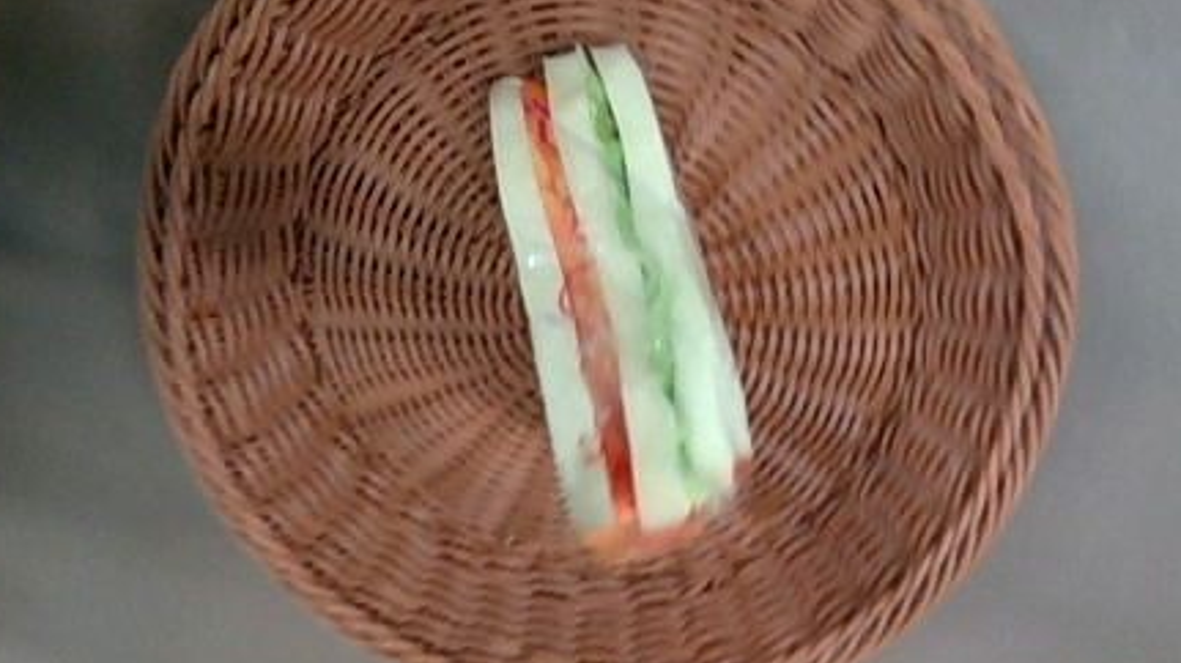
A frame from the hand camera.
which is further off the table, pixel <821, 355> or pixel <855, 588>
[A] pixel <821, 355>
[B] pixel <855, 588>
B
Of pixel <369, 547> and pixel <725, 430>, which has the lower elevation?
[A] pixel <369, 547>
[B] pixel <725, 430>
A
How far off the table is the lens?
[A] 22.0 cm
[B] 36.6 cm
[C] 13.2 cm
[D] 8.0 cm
B
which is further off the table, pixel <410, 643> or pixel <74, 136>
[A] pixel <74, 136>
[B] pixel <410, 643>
B
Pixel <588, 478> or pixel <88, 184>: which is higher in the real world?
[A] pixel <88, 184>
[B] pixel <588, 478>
B
